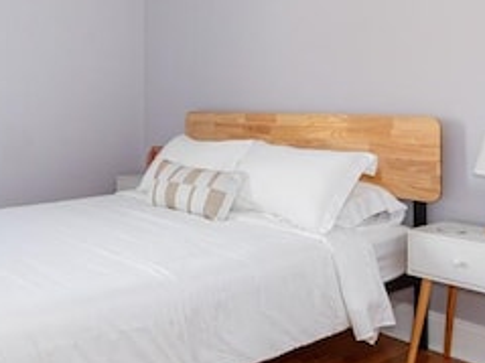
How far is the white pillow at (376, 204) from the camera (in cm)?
288.7
